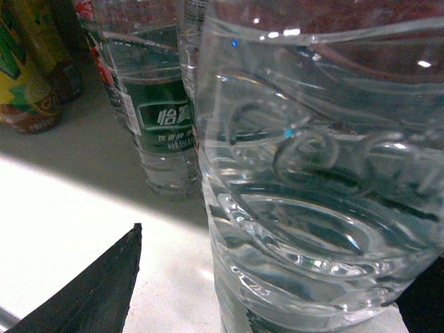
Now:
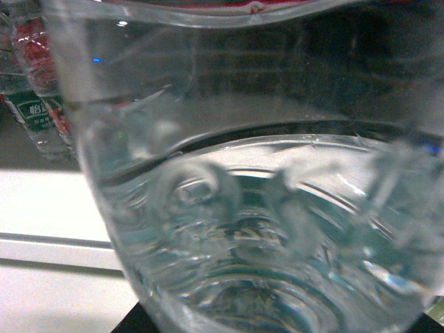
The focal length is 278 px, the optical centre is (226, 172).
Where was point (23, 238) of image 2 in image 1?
out of view
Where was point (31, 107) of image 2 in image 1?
[162, 113]
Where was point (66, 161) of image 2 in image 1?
[182, 200]
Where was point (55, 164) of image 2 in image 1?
[164, 199]
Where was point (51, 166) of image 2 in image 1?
[158, 204]
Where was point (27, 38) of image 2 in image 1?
out of view
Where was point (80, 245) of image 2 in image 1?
out of view
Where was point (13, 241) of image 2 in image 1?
out of view
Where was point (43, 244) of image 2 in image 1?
out of view
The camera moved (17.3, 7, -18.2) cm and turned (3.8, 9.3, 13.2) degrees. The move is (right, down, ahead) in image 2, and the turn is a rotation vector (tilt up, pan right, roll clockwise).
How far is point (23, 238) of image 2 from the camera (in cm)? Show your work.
Same point in image 1: out of view, so can't triangulate
Estimated depth ≈ 32.1 cm
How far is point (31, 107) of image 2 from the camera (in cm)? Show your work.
Same point in image 1: (162, 113)
Lens distortion: small
With the camera's turn undone = (162, 113) rotated by (-3.8, -9.3, -13.2) degrees = (103, 151)
Disparity in x = 103 − 31 = 72 px
Pixels from centre = 103 − 226 = -123 px
Depth = (focal length × move right − pixels from centre × move ahead) ÷ disparity = (278 × 17.3 − (-123) × (-18.2)) ÷ 72 = (4809.4 − 2238.6) ÷ 72 = 2570.8 ÷ 72 = 35.7 cm
